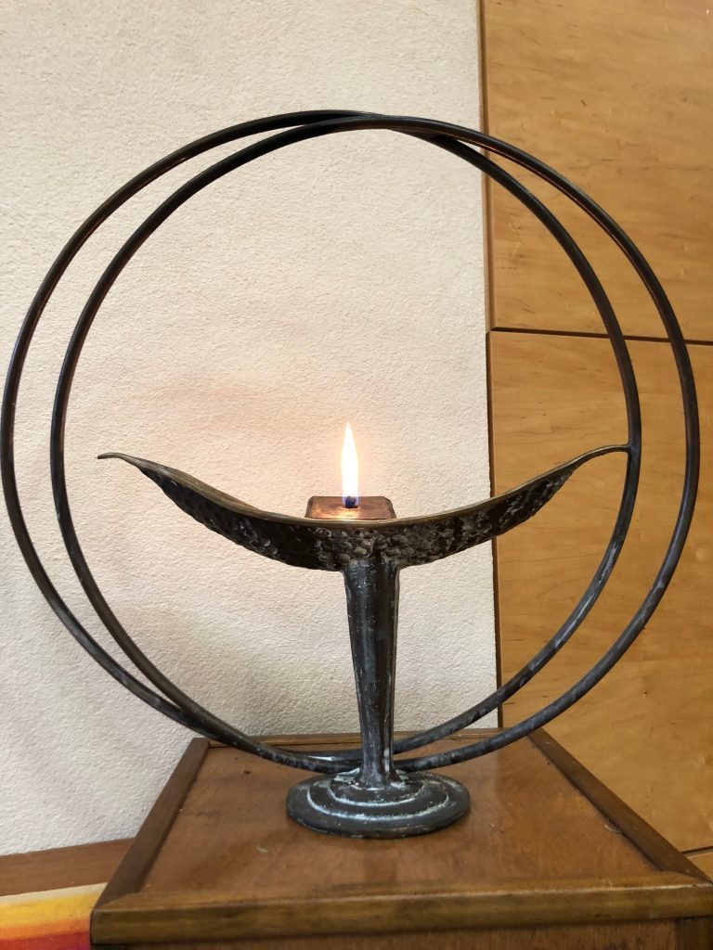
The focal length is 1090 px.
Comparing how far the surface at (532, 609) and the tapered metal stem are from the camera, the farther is the surface at (532, 609).
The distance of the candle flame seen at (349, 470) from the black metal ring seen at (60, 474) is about 0.181 m.
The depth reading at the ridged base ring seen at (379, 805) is 0.651 m.
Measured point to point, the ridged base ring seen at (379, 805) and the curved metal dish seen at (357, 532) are 0.167 m apart.
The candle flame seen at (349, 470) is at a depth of 0.678 m.
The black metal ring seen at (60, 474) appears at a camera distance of 0.681 m.
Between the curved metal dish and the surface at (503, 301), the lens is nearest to the curved metal dish.
